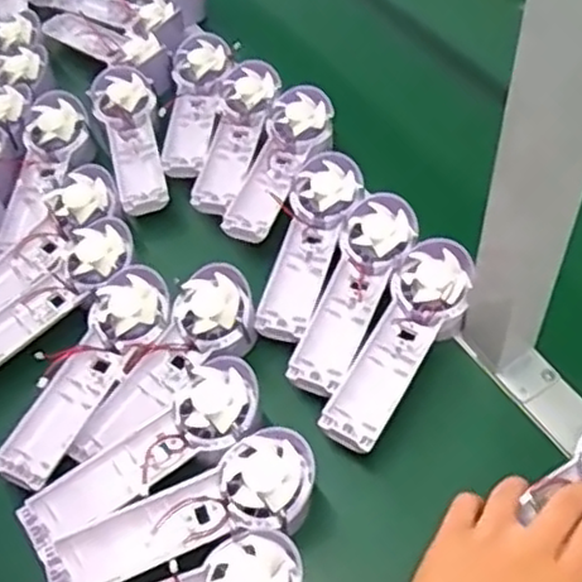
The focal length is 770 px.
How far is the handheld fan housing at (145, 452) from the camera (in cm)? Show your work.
Edge pixels: (33, 549), (252, 371)
Physical size ≈ 19.1 cm
Apparent size = √((252 - 33)² + (549 - 371)²) = 282 px
Distance from the camera = focal length · physical size / apparent size = 770 · 19.1 / 282 = 52.2 cm
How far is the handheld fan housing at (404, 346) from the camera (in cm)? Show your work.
Edge pixels: (456, 242), (348, 449)
Physical size ≈ 17.5 cm
Apparent size = √((456 - 348)² + (449 - 242)²) = 233 px
Distance from the camera = focal length · physical size / apparent size = 770 · 17.5 / 233 = 57.8 cm
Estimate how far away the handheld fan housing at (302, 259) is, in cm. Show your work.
Edge pixels: (343, 154), (264, 337)
Physical size ≈ 16.7 cm
Apparent size = √((343 - 264)² + (337 - 154)²) = 199 px
Distance from the camera = focal length · physical size / apparent size = 770 · 16.7 / 199 = 64.6 cm
